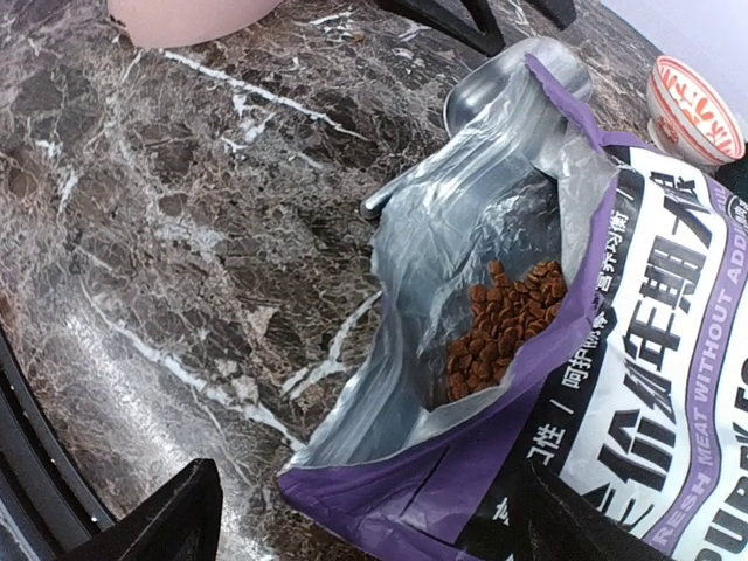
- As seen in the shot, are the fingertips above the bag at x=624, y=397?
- no
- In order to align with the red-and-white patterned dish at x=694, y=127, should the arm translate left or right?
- right
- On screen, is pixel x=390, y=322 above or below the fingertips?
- above
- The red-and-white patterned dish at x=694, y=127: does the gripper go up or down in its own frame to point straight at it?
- up
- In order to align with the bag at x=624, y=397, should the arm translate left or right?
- right
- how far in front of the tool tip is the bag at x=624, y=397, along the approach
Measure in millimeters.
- ~24 mm
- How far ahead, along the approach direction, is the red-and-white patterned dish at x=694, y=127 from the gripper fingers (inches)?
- ~7.4 in
